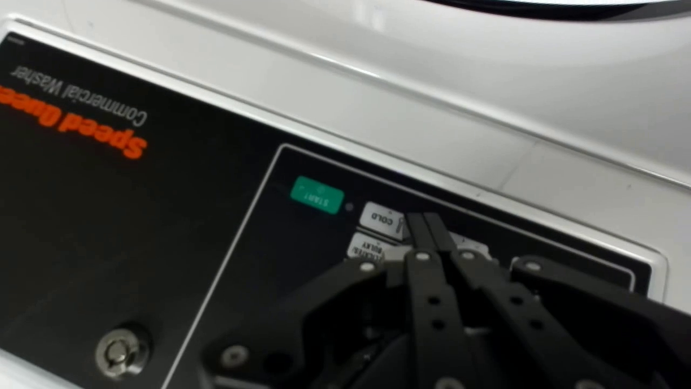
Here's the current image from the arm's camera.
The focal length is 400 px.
> Guess how far the dark panel is from the lens. Give it in inches. Digits only.
7.0
> Determine the physical width of the START button. Give it in inches. Digits only.
0.5
> Okay, and how long is the START button (inches)? Digits only.
1.0
> Estimate how far from the lens the START button is. Give it in inches. Digits only.
7.3
